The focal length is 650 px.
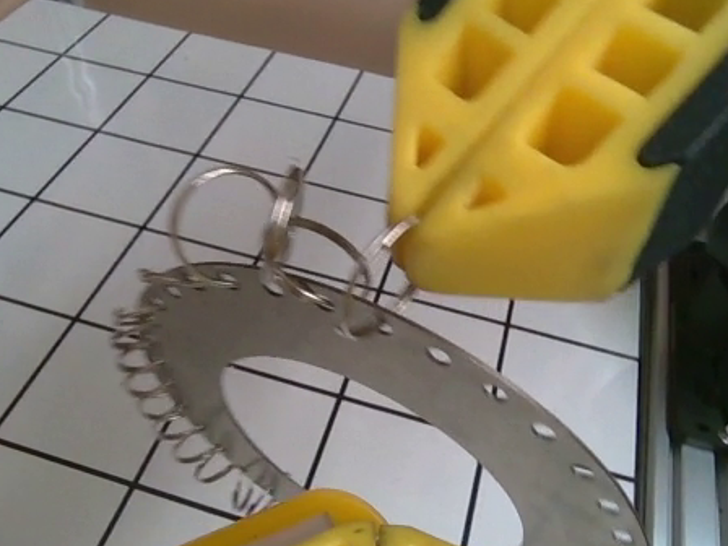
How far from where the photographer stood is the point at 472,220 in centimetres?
9.5

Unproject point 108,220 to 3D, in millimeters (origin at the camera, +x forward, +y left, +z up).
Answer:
(529, 209, 43)

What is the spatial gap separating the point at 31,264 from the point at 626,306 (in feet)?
1.52

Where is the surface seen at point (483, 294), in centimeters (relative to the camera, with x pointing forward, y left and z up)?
(10.9, -2.0, -0.4)

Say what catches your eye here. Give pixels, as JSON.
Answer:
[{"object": "keyring", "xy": [384, 356]}]

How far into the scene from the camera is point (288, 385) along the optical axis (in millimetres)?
434

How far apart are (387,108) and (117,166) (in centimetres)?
26.6

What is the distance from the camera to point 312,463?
1.301 ft

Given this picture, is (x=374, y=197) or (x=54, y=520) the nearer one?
(x=54, y=520)

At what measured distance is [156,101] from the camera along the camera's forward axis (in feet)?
2.11

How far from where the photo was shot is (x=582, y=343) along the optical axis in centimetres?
47.6

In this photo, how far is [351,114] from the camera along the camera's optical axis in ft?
2.14

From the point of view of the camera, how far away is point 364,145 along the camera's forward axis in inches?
24.35

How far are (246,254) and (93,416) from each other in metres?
0.17

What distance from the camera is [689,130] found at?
8.7 cm

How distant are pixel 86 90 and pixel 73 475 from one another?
415mm

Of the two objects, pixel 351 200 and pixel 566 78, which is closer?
pixel 566 78

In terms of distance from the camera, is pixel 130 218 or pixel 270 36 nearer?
pixel 130 218
